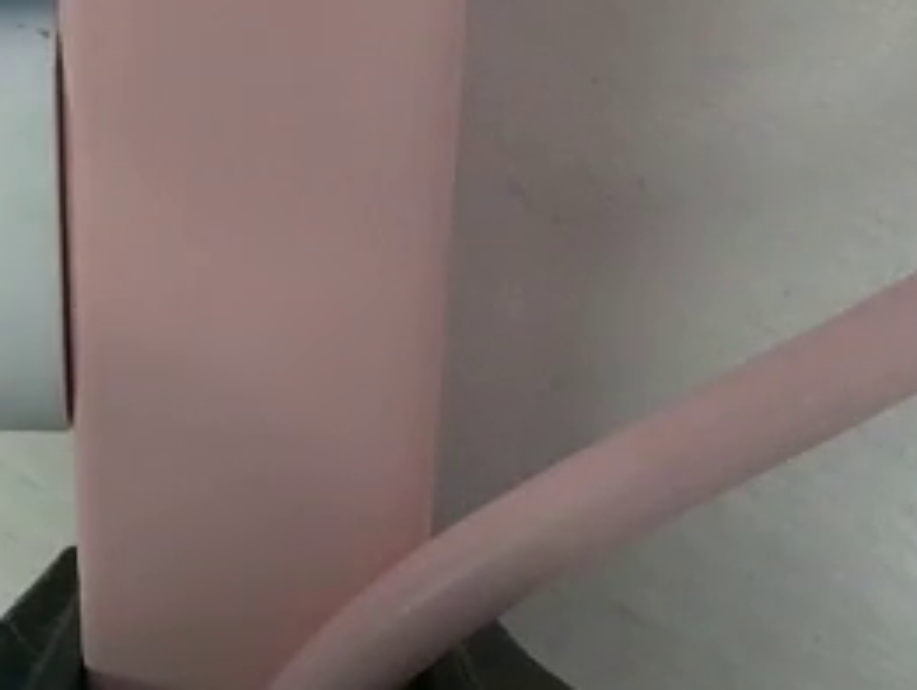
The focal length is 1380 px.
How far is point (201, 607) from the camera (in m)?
0.107
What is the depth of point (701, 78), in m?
0.125
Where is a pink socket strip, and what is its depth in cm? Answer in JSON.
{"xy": [260, 78], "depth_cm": 9.2}
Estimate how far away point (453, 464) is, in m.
0.145
